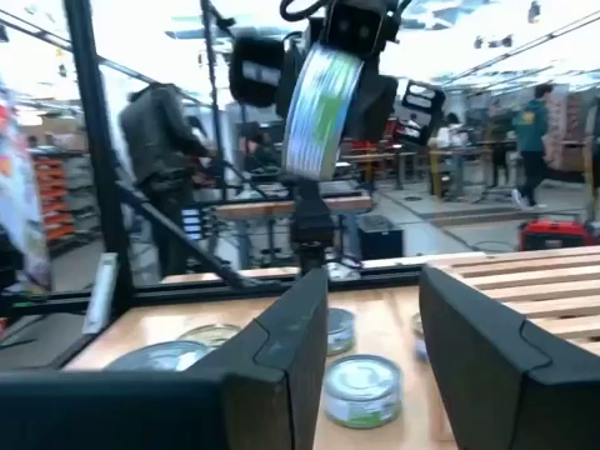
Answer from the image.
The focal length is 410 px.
the tilted tin at column 325, row 106 z distance from camera (cm)	29
the surface at column 135, row 35 z distance from camera (cm)	418
the surface at column 109, row 165 z distance from camera (cm)	74
the surface at column 365, row 318 z distance from camera (cm)	65
the surface at column 426, row 30 z distance from camera (cm)	493
